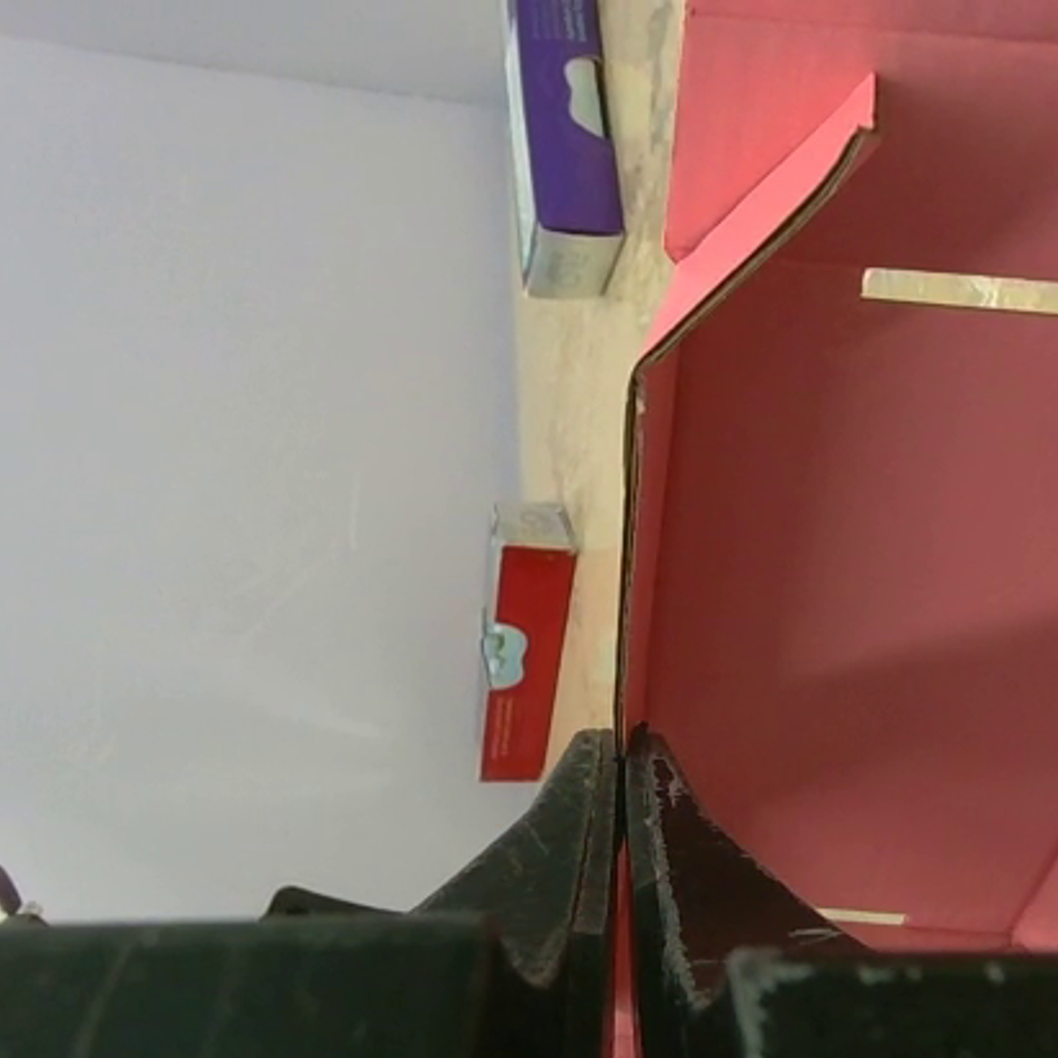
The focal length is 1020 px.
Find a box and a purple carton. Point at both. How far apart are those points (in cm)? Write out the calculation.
Box: at (529, 593), depth ≈ 56.7 cm
Purple carton: at (570, 212), depth ≈ 45.1 cm
Offset across the image ≈ 16.8 cm
Depth offset = 56.7 - 45.1 = 11.6 cm
Straight-line distance = sqrt(offset across the image^2 + depth offset^2) = sqrt(16.8^2 + 11.6^2) = 20.4 cm
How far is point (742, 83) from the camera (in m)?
0.098
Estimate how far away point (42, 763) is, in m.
0.638
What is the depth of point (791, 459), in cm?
12.8
